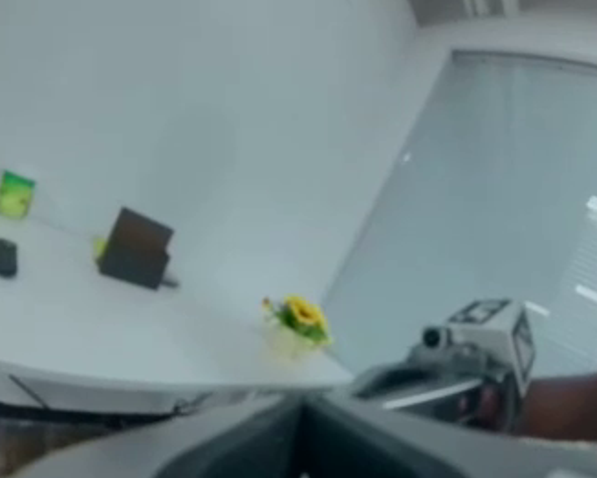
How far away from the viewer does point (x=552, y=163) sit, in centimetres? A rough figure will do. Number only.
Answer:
76
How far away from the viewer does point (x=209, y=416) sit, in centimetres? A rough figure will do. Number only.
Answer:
8
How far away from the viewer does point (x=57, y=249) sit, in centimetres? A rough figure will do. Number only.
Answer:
54
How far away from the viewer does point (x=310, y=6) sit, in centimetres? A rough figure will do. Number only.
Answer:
95
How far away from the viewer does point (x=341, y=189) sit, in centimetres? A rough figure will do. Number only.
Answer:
126
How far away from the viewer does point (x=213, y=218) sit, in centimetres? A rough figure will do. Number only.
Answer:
98
